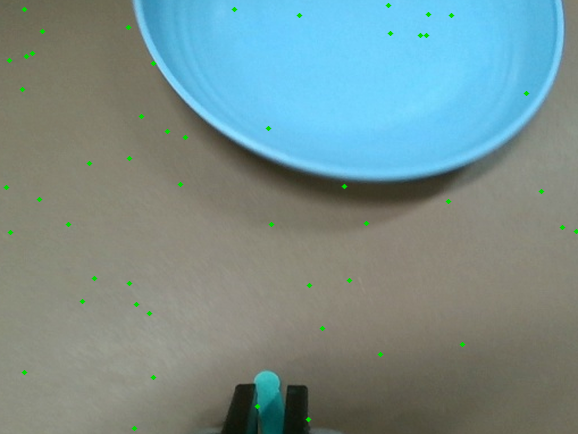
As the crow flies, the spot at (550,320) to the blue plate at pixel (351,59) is 15.3 centimeters.
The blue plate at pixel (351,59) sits 22.3 centimeters from the camera.
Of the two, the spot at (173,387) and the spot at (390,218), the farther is the spot at (390,218).
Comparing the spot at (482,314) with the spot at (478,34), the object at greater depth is the spot at (478,34).
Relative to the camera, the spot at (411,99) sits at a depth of 21.7 centimeters.
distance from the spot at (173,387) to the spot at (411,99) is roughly 17.0 centimeters
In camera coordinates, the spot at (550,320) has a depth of 18.8 centimeters.
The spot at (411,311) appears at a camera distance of 18.4 centimeters.
